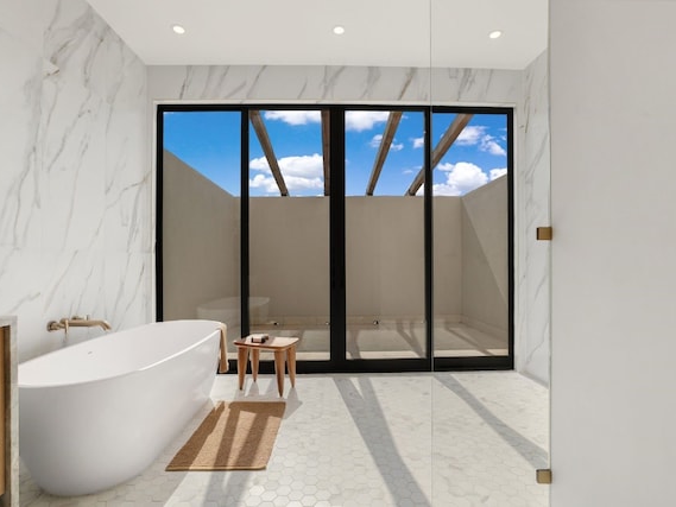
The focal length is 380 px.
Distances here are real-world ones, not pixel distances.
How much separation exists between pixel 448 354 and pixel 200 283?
2921 millimetres

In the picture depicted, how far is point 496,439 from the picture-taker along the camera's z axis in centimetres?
126

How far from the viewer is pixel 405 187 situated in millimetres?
3498

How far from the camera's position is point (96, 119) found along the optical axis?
304cm

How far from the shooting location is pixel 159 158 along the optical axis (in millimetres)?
3828

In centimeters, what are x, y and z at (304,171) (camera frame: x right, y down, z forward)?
(-34, -83, 388)

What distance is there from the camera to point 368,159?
3.86 metres

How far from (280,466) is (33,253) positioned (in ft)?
6.48

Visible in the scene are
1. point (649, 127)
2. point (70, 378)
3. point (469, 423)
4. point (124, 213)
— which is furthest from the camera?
point (124, 213)

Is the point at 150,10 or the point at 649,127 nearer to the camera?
the point at 649,127

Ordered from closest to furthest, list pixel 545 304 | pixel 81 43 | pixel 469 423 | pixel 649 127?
1. pixel 649 127
2. pixel 545 304
3. pixel 469 423
4. pixel 81 43

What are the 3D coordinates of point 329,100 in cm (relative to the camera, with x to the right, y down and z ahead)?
(-8, -150, 375)

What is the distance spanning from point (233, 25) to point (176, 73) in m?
0.94

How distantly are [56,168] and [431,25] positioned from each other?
252 cm

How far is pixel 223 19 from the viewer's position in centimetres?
304

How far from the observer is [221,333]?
9.61 ft

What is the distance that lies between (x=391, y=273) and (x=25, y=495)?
9.78ft

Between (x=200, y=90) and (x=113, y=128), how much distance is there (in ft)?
2.94

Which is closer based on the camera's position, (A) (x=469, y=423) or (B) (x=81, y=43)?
(A) (x=469, y=423)

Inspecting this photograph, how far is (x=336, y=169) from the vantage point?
386 centimetres

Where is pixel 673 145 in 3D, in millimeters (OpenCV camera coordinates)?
(662, -213, 744)

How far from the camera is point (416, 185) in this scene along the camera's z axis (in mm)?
3095

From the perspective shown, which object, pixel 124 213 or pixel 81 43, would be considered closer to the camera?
pixel 81 43
